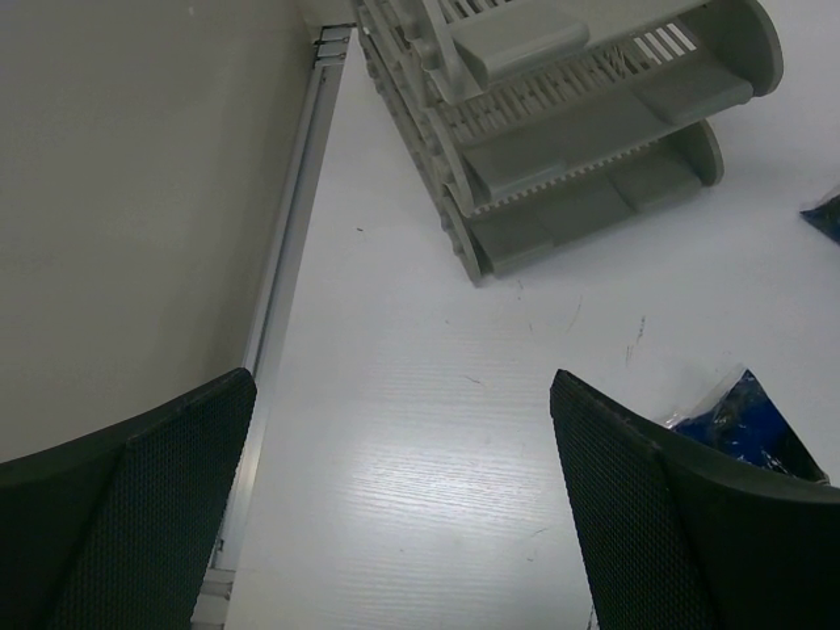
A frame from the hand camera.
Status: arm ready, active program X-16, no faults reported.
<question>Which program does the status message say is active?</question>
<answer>X-16</answer>
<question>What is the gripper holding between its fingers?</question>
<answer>Nothing, it's empty</answer>
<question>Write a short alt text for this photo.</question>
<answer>A robot gripper's two dark fingers reach over a white surface with a grey slatted rack and shiny blue packets.</answer>
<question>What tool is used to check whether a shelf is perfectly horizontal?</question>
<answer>A spirit level</answer>
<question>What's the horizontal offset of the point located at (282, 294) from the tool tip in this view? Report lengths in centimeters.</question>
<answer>13.5 to the left</answer>
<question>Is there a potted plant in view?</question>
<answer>No, there is no potted plant in view.</answer>
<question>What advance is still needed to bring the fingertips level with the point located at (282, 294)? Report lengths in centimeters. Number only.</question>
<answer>26.8</answer>
